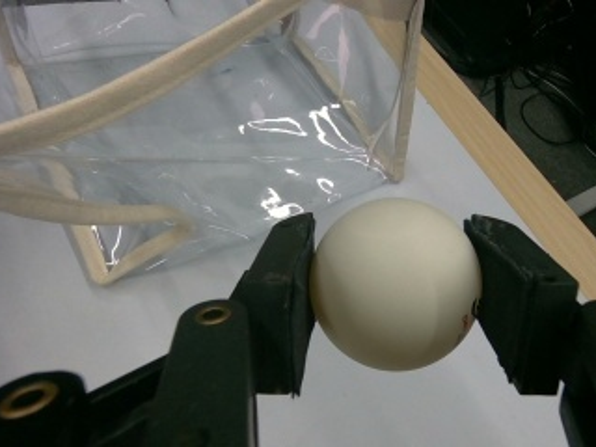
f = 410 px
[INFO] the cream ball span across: 37mm.
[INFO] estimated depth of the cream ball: 81mm.
